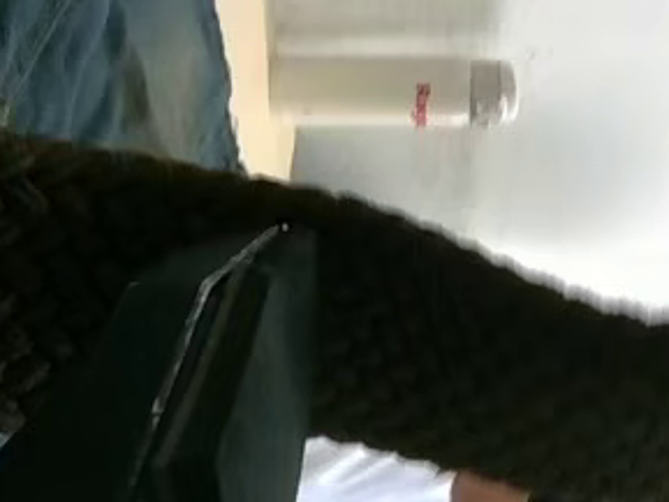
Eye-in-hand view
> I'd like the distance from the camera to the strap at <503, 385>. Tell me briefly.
The camera is separated from the strap at <503, 385> by 0.103m.
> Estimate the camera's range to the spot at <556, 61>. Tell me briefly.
From the lens, the spot at <556, 61> is about 0.820m away.
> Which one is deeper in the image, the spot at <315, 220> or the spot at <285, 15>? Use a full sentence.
Comparing the spot at <285, 15> with the spot at <315, 220>, the object at greater depth is the spot at <285, 15>.
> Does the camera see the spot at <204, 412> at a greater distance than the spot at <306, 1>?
No.
